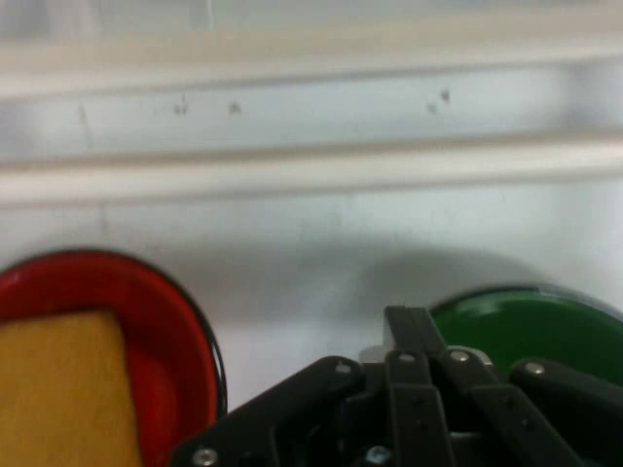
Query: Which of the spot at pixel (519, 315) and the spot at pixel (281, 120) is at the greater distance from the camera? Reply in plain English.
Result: The spot at pixel (281, 120) is further.
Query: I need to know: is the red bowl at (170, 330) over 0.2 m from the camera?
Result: Yes.
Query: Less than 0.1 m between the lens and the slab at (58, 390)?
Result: No.
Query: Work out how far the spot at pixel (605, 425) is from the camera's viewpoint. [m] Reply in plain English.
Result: Approximately 0.121 m.
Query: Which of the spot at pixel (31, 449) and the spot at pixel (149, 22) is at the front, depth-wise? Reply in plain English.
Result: The spot at pixel (31, 449) is in front.
